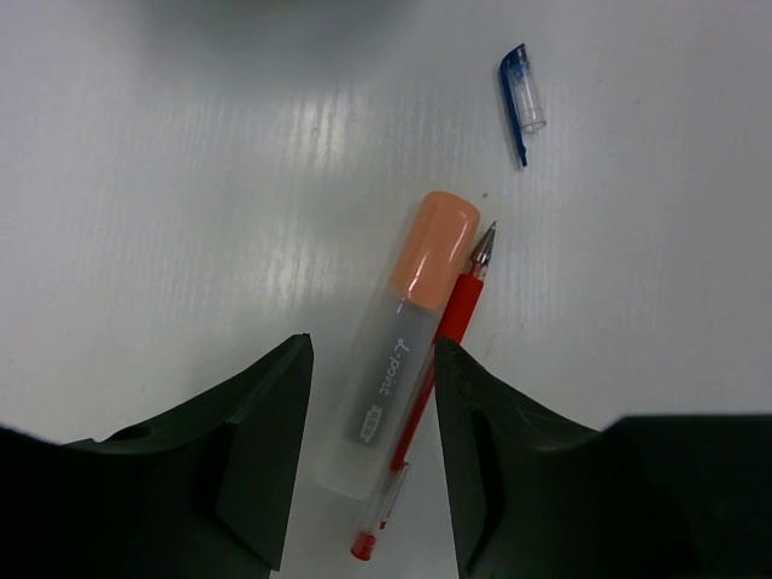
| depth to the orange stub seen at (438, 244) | 178 millimetres |
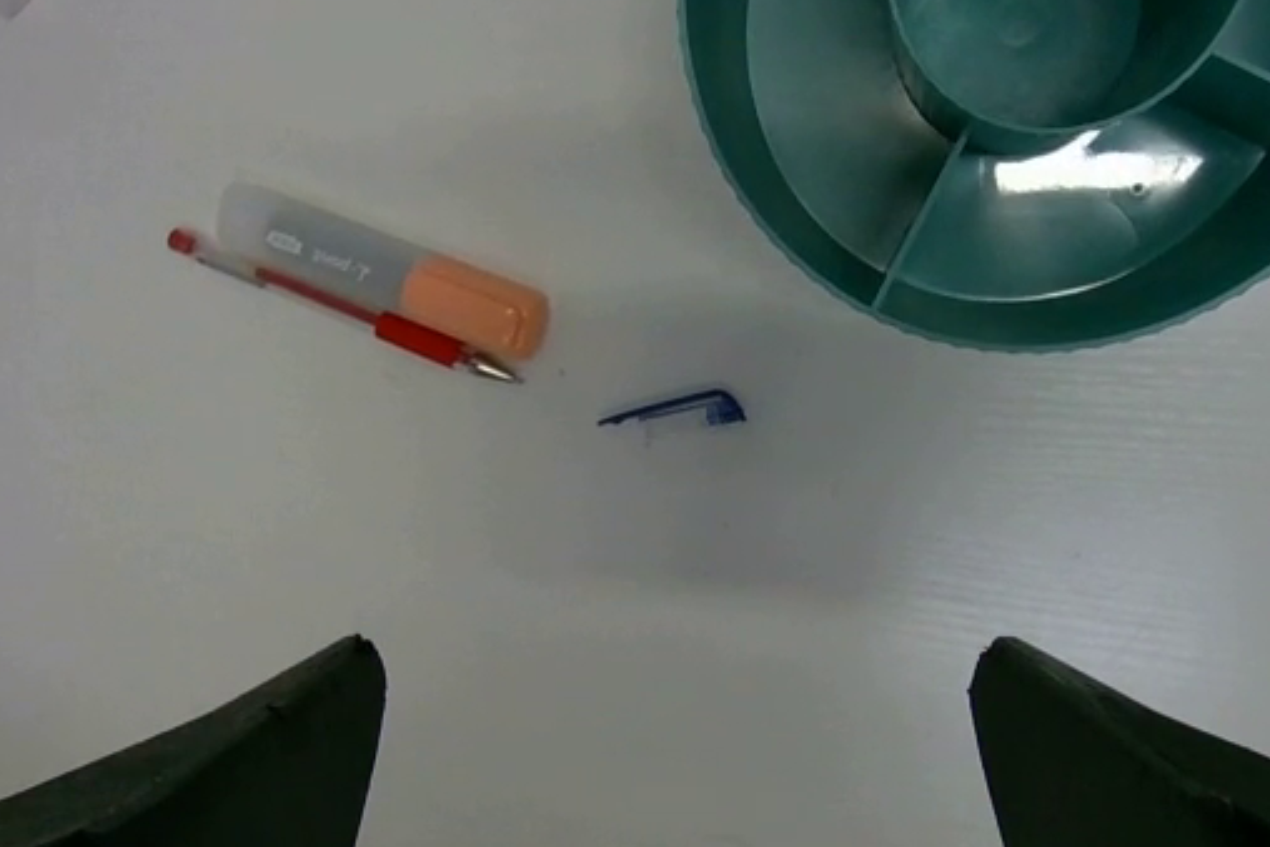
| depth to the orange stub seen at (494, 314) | 322 millimetres |
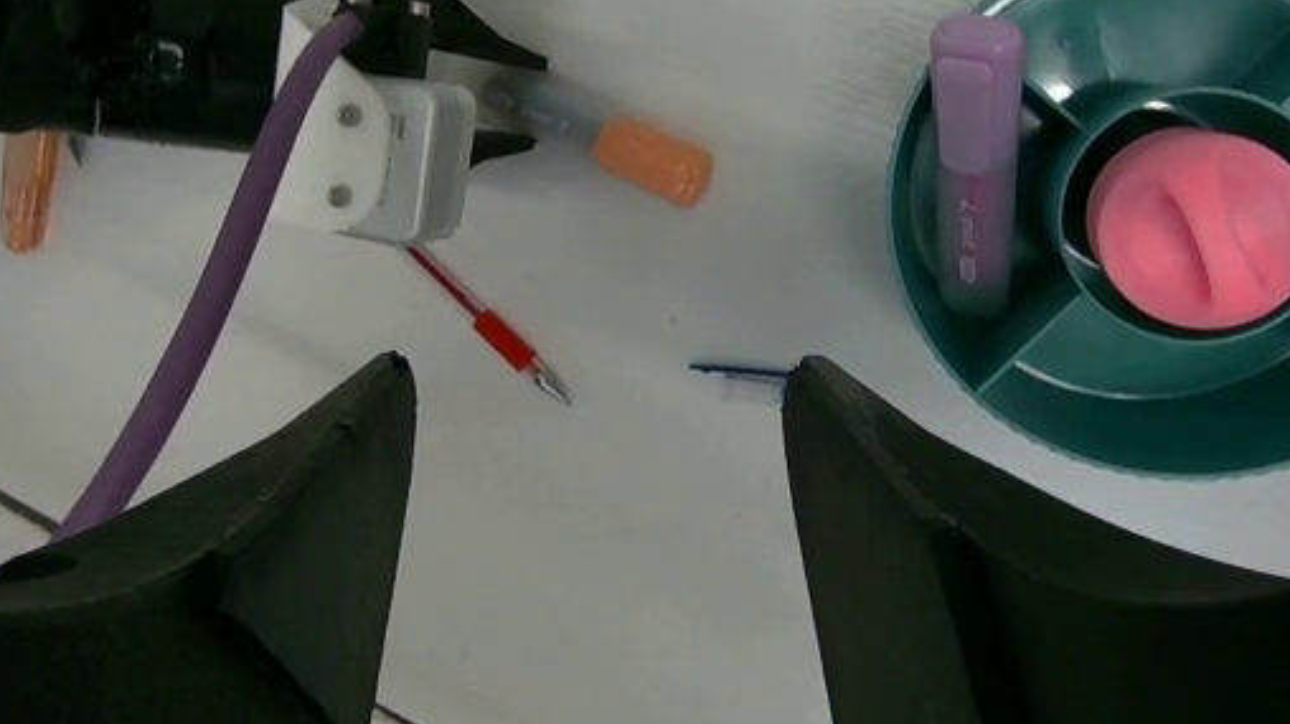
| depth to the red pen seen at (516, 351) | 432 millimetres |
